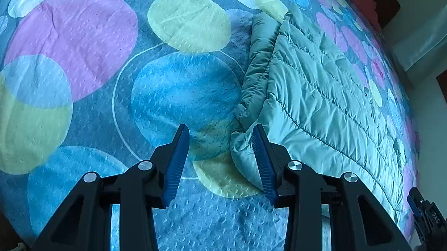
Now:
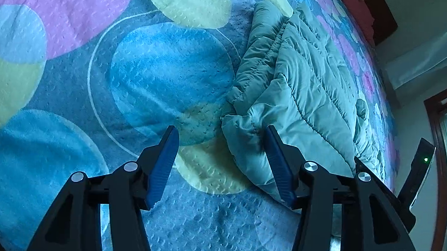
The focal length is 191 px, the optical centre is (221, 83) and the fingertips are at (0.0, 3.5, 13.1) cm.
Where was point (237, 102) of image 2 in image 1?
[242, 118]
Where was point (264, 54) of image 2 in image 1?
[264, 69]
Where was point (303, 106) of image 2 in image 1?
[297, 116]
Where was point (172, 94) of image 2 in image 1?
[187, 117]
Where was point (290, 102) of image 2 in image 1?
[282, 116]
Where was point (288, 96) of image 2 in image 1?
[279, 111]
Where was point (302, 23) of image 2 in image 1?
[292, 28]
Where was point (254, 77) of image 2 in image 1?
[255, 93]
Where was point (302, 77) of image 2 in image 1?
[291, 90]
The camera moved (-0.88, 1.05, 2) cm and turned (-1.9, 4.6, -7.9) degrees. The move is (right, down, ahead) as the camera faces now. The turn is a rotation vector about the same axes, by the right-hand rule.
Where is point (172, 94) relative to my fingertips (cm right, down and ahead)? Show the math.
In image 1: (187, 117)
Lens distortion: small
Without the rotation = (187, 117) rotated by (1.9, -4.6, 7.9) degrees = (167, 105)
Parallax in y = 105 - 94 = 11 px
Pixels from centre = 105 - 83 = 22 px
Depth = (focal length * move down - pixels from centre * move ahead) / parallax = (191 * 1.05 - 22 * 2) / 11 = (200.55 - 44) / 11 = 156.55 / 11 = 14.2 cm
Right of the camera = (x - centre x) * depth / focal length = (172 - 221) * 14.2 / 191 = -3.6 cm
Down from the camera = (y - centre y) * depth / focal length = (94 - 83) * 14.2 / 191 = 0.8 cm
Offset = (right, down, depth) - fingertips = (-3.6, 0.8, 14.2) - (0.0, 3.5, 13.1) = (-3.6, -2.7, 1.1) cm
Between the fingers? no
